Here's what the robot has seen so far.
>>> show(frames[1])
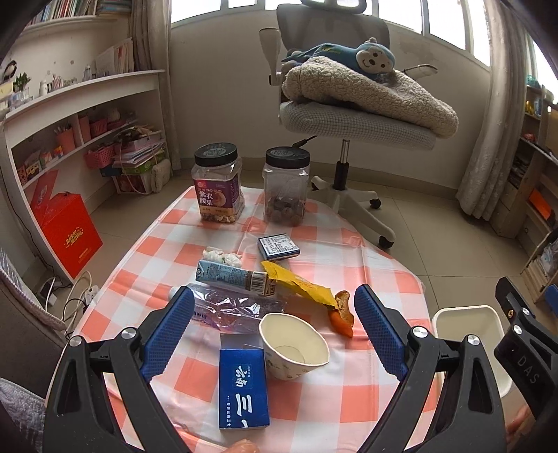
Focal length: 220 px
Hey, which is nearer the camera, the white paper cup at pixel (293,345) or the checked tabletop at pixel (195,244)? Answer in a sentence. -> Comparing the white paper cup at pixel (293,345) with the checked tabletop at pixel (195,244), the nearer to the camera is the white paper cup.
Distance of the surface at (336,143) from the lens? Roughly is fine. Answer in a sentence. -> From where the picture was taken, the surface at (336,143) is about 119 cm away.
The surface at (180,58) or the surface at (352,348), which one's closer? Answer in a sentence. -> Depth-wise, of the surface at (352,348) and the surface at (180,58), the nearer is the surface at (352,348).
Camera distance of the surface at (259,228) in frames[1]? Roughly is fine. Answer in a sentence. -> The surface at (259,228) in frames[1] has a depth from the camera of 47 cm.
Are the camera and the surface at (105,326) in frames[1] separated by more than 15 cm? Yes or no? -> yes
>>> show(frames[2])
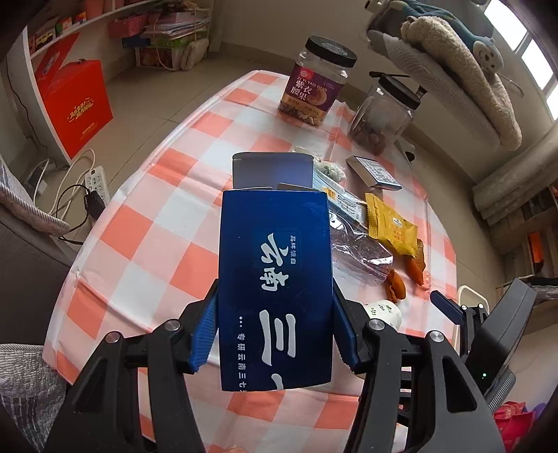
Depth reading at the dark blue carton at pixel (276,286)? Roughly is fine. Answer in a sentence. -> The depth at the dark blue carton at pixel (276,286) is 10 cm.
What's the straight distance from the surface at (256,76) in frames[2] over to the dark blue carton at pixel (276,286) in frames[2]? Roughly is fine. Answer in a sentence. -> Taking depth into account, the surface at (256,76) in frames[2] and the dark blue carton at pixel (276,286) in frames[2] are 53 cm apart.
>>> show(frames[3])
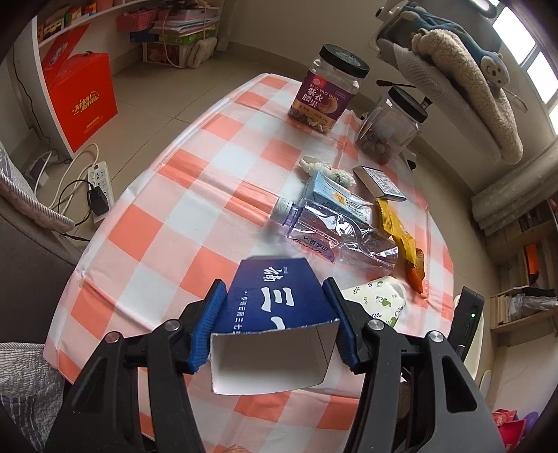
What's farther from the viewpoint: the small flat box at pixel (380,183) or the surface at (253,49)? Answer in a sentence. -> Looking at the small flat box at pixel (380,183) and the surface at (253,49), the one further back is the surface at (253,49).
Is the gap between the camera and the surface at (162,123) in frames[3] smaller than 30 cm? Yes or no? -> no
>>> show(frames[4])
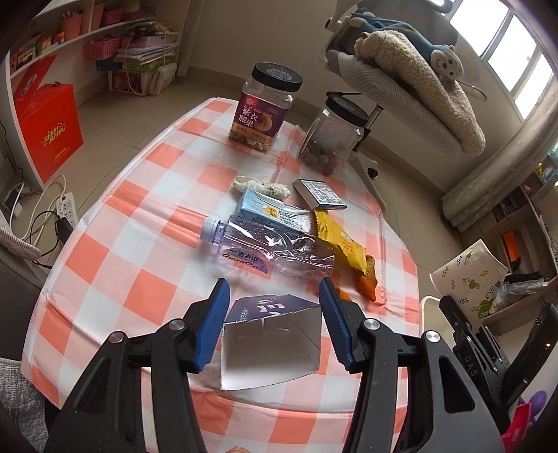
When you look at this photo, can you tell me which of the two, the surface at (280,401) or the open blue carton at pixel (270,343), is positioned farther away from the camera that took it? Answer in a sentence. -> Of the surface at (280,401) and the open blue carton at pixel (270,343), the one with the larger depth is the surface at (280,401).
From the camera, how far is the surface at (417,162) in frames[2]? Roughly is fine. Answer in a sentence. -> Measured from the camera, the surface at (417,162) in frames[2] is 96 cm away.
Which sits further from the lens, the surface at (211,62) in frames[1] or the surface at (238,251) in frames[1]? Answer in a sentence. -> Comparing how far the surface at (238,251) in frames[1] and the surface at (211,62) in frames[1] are from the camera, the farther is the surface at (211,62) in frames[1].
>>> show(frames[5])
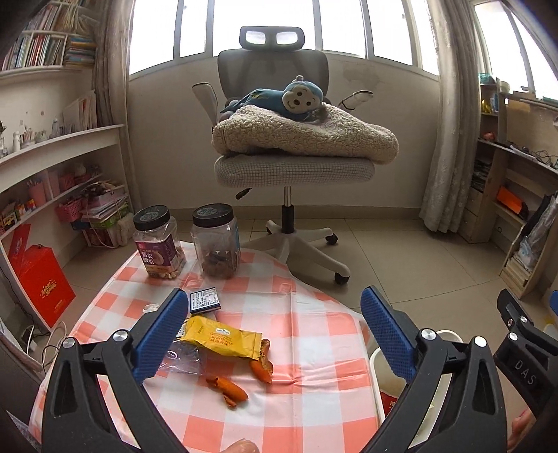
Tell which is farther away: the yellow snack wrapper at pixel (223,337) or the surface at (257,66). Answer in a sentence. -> Of the yellow snack wrapper at pixel (223,337) and the surface at (257,66), the more remote from the camera is the surface at (257,66).
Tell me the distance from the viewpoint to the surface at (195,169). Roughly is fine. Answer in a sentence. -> The surface at (195,169) has a depth from the camera of 125 cm.
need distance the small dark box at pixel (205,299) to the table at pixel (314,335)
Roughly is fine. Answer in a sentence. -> From the small dark box at pixel (205,299) to the table at pixel (314,335) it is 21 cm.
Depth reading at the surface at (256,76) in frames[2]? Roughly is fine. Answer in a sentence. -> Looking through the camera, the surface at (256,76) in frames[2] is about 43 cm away.
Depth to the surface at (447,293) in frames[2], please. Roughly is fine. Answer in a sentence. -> The surface at (447,293) in frames[2] appears at a camera distance of 31 cm.
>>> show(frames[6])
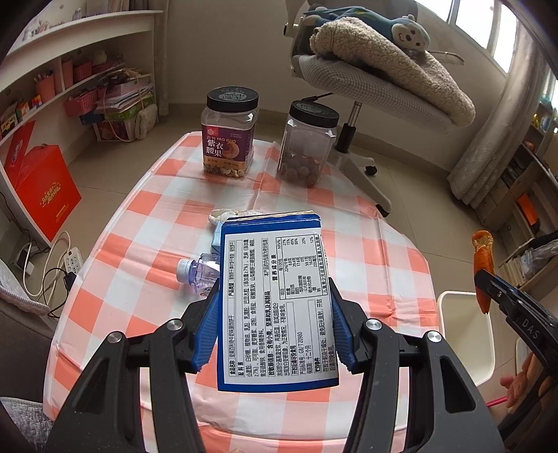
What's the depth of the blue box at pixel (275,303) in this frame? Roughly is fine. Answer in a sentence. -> The picture puts the blue box at pixel (275,303) at a depth of 10 cm.
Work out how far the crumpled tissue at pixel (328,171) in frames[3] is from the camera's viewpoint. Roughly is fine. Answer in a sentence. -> The range from the camera to the crumpled tissue at pixel (328,171) in frames[3] is 31 cm.
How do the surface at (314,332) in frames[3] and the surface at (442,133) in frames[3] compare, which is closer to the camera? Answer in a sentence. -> Comparing the surface at (314,332) in frames[3] with the surface at (442,133) in frames[3], the nearer to the camera is the surface at (314,332) in frames[3].
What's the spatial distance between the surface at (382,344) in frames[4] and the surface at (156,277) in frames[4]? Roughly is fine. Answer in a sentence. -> The straight-line distance between the surface at (382,344) in frames[4] and the surface at (156,277) in frames[4] is 26 cm.
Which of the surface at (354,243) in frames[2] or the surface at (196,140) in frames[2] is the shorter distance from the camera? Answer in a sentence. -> Between the surface at (354,243) in frames[2] and the surface at (196,140) in frames[2], the one more in the foreground is the surface at (354,243) in frames[2].
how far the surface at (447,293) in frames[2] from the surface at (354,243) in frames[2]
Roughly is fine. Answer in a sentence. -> A string stretched from the surface at (447,293) in frames[2] to the surface at (354,243) in frames[2] would measure 28 cm.
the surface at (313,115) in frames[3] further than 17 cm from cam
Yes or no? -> yes
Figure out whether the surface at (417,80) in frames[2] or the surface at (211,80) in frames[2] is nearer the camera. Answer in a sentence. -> Looking at the surface at (211,80) in frames[2] and the surface at (417,80) in frames[2], the camera sits closer to the surface at (417,80) in frames[2].
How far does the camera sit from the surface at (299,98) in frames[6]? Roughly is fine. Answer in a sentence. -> Seen from the camera, the surface at (299,98) in frames[6] lies at a depth of 106 cm.
